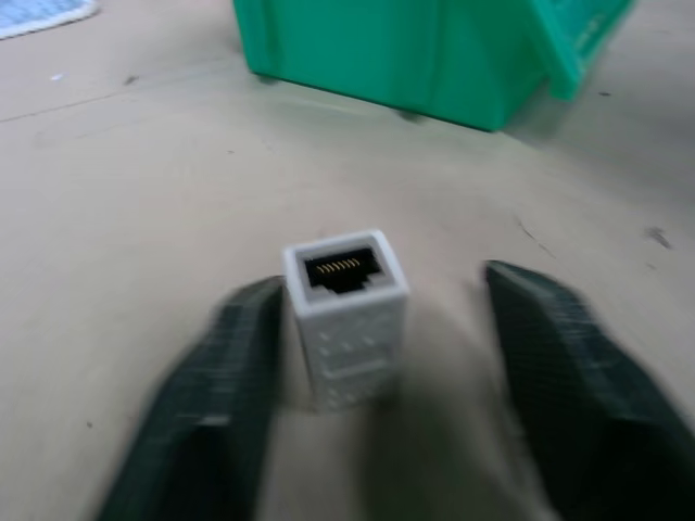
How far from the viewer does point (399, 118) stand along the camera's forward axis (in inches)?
7.29

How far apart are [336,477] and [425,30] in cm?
15.2

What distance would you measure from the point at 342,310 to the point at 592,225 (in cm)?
9.4

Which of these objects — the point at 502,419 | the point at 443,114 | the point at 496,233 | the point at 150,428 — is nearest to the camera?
the point at 150,428

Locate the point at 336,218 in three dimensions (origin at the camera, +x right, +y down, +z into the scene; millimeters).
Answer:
(-4, -14, 137)

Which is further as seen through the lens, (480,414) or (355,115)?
(355,115)

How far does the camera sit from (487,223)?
134mm

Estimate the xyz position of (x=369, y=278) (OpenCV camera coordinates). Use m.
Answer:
(0.005, 0.003, 0.088)

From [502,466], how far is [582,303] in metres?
0.035

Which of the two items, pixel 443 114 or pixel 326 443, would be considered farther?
pixel 443 114

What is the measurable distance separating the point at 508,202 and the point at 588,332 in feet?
0.263

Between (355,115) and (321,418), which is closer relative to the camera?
(321,418)

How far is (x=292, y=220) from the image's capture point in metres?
0.137

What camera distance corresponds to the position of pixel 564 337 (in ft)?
0.221

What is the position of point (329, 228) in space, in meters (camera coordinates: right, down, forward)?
(-0.006, -0.010, 0.133)

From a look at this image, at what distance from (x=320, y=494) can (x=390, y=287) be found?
42 mm

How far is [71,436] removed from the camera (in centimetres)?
9.1

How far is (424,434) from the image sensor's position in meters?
0.089

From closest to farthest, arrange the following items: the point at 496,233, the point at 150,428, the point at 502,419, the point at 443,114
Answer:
1. the point at 150,428
2. the point at 502,419
3. the point at 496,233
4. the point at 443,114

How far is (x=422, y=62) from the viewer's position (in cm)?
16.8

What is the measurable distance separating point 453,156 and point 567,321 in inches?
4.11

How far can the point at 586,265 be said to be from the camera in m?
0.118

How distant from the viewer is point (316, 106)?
0.644ft
